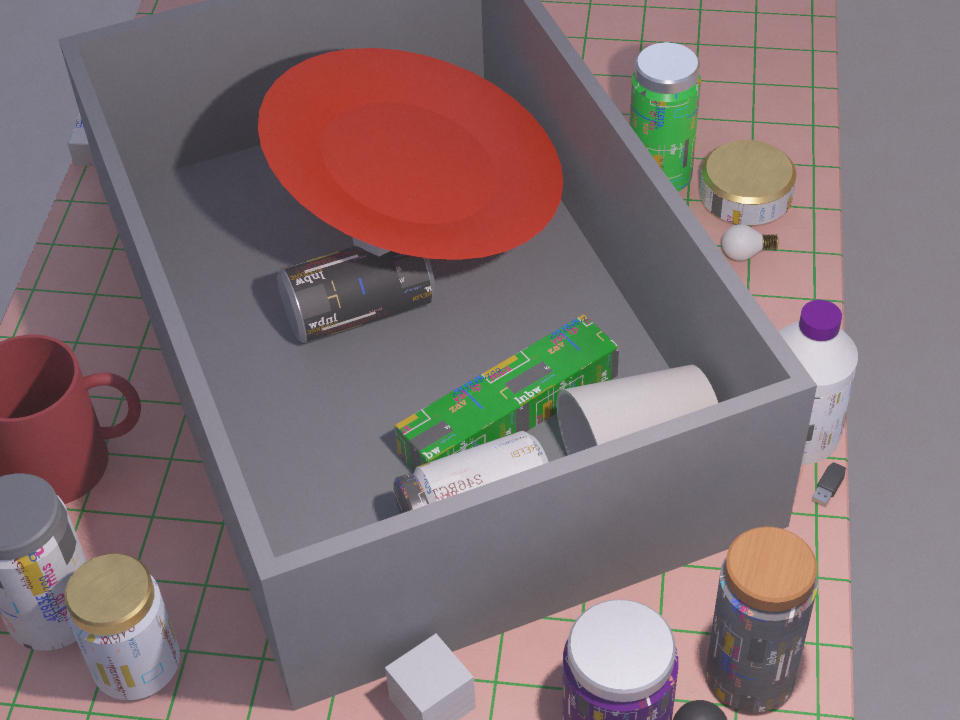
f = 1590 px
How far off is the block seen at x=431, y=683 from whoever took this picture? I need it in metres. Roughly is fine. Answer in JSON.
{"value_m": 1.1}
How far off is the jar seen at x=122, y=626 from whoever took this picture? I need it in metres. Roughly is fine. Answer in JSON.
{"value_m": 1.1}
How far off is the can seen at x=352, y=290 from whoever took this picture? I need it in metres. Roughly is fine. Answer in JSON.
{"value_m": 1.3}
